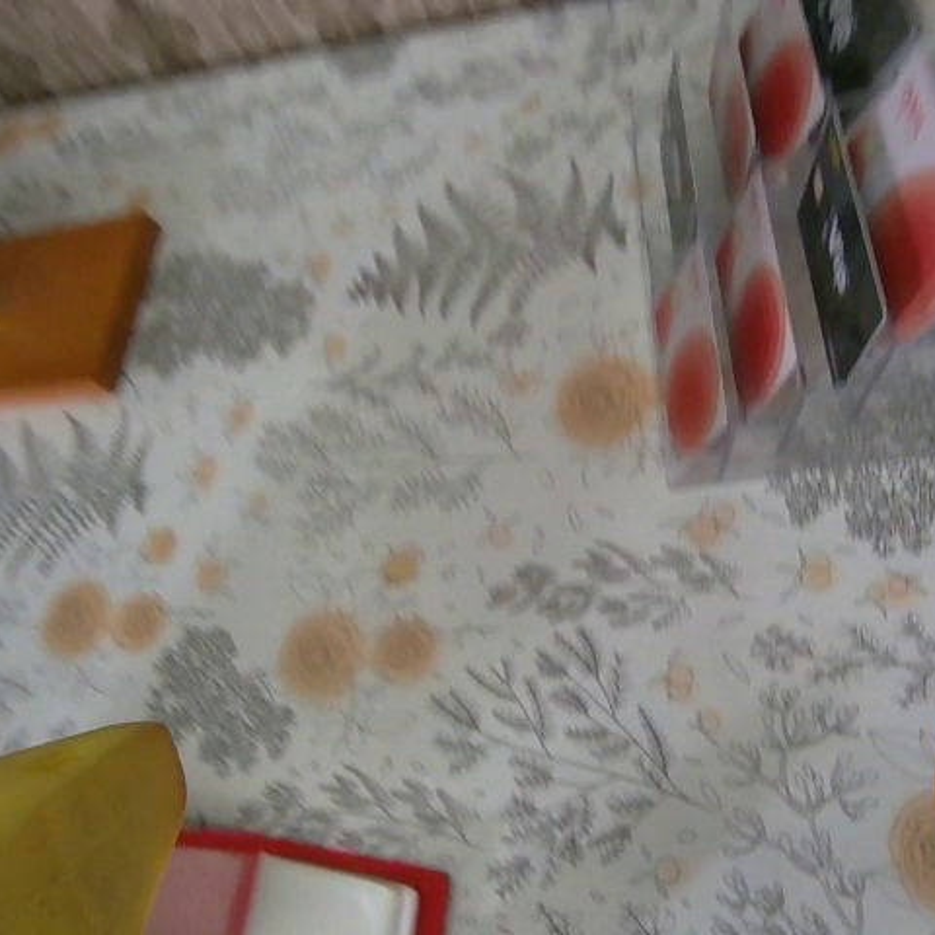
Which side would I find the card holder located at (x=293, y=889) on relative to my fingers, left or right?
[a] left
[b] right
a
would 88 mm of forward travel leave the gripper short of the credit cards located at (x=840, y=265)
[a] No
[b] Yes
b
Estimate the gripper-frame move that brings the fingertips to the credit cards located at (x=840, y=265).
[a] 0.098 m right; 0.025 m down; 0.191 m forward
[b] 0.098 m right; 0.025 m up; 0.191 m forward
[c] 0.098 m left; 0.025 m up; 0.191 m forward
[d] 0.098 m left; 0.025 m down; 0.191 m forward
b
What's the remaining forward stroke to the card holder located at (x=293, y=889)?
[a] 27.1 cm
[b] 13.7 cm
b
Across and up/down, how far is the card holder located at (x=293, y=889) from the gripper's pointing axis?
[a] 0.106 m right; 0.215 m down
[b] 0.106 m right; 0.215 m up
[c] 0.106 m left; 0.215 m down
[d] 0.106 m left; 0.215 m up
c
